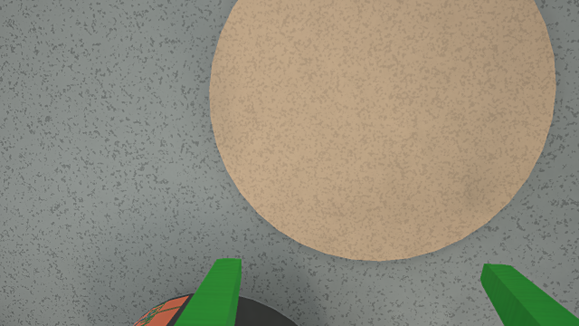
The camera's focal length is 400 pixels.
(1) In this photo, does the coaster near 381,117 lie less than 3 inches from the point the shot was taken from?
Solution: no
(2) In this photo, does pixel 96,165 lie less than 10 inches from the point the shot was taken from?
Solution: yes
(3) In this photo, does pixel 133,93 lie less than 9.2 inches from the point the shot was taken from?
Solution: yes
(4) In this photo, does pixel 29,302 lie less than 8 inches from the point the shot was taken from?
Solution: yes
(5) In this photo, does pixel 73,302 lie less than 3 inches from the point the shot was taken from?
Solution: no
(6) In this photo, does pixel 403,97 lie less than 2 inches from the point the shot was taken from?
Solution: no
